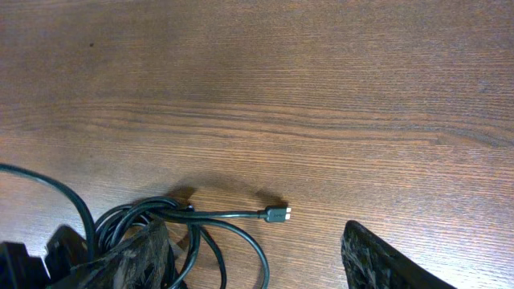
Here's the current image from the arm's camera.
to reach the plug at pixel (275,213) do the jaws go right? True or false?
True.
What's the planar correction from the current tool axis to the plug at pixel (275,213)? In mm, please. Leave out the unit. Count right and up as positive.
[19, -89]
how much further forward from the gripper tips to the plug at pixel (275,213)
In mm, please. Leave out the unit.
123
